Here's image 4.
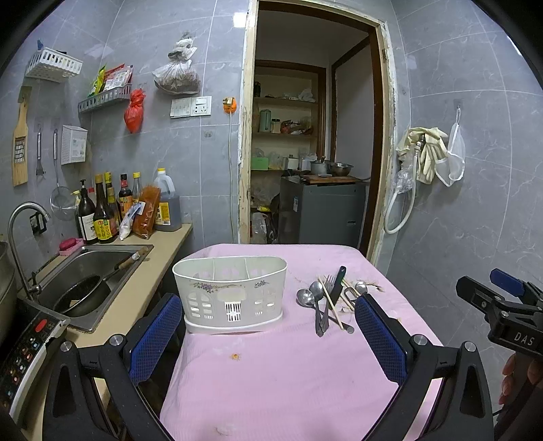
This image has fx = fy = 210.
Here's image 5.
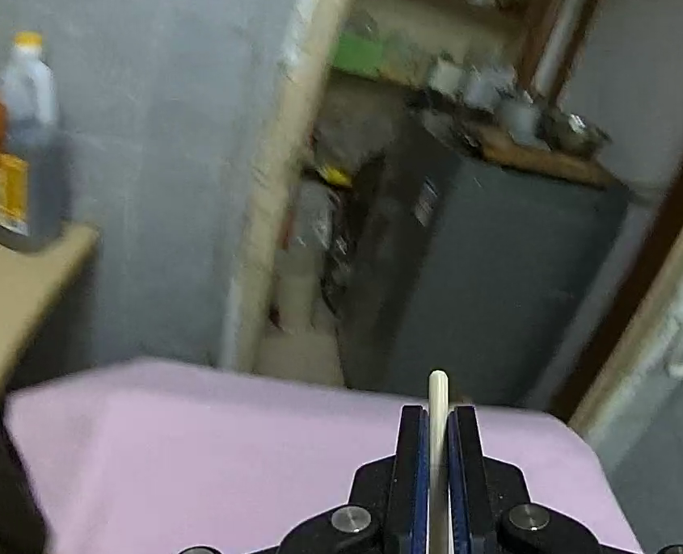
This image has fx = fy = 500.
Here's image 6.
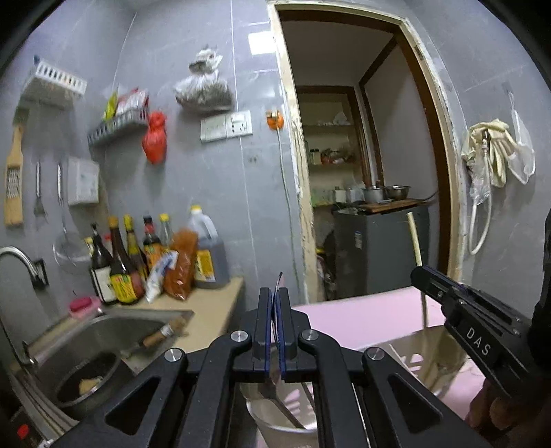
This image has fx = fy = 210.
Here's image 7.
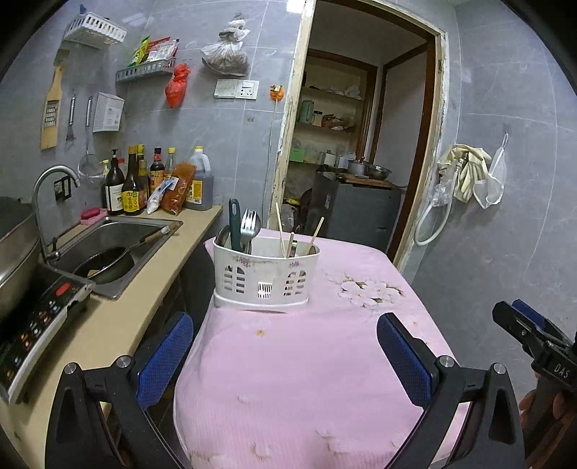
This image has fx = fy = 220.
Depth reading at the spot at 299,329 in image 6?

3.4 inches.

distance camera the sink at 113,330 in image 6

16.8 inches.

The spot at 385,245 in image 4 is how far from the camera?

41.2 inches.

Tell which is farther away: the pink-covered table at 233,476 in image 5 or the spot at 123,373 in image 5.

The spot at 123,373 in image 5.

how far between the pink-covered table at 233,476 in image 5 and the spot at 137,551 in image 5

3.9 inches.

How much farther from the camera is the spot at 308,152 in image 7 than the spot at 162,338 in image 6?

66.5 inches.

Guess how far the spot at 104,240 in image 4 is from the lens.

25.0 inches.

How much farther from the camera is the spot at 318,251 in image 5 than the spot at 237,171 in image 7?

31.7 inches.

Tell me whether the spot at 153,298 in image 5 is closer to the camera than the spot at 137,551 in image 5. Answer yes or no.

No.

